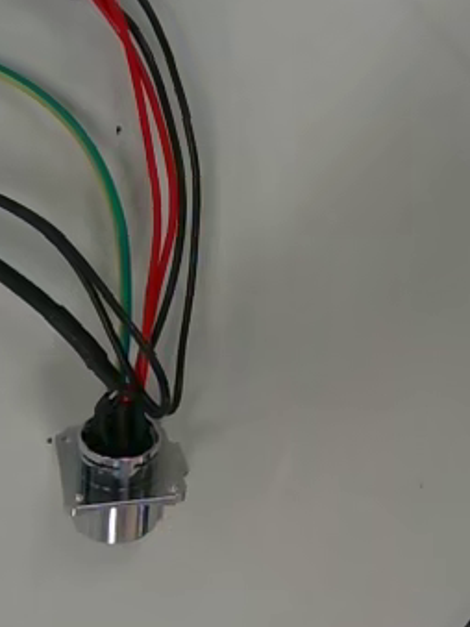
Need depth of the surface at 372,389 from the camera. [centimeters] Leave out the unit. 22.3
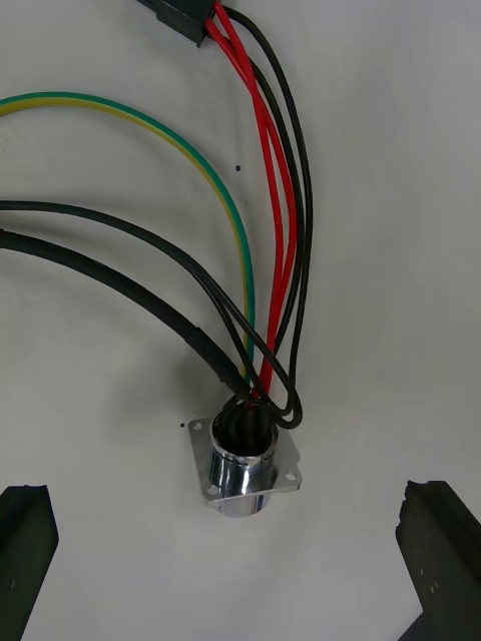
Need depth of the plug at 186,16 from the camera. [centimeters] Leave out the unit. 10.0
